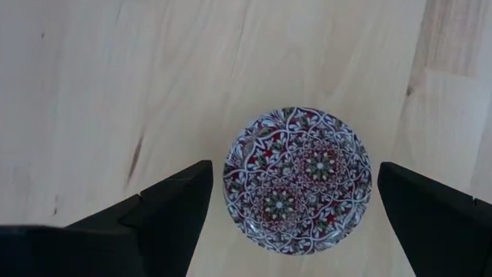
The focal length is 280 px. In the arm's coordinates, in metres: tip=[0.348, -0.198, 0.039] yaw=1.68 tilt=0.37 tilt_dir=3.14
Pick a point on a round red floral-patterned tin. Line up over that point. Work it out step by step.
Round red floral-patterned tin: pixel (297, 169)
Spot straight below the gripper: (294, 173)
Error right in the image ≈ 0.001 m
Error up in the image ≈ 0.002 m
Image right, in the arm's axes = (cos(yaw), sin(yaw)) = (cos(1.68), sin(1.68)) = (-0.109, 0.994)
Image up, in the arm's axes = (-sin(yaw), cos(yaw)) = (-0.994, -0.109)
Move = error right · image right + error up · image up = 0.001 · (-0.109, 0.994) + 0.002 · (-0.994, -0.109) = (-0.002, 0.001) m
Target = tip + move = (0.348, -0.198) + (-0.002, 0.001) = (0.346, -0.197) m
Length of the move = √((-0.002)² + 0.001²) = 0.002 m
Lined up to begin with (within 0.02 m)? 0.002 < 0.02, so yes
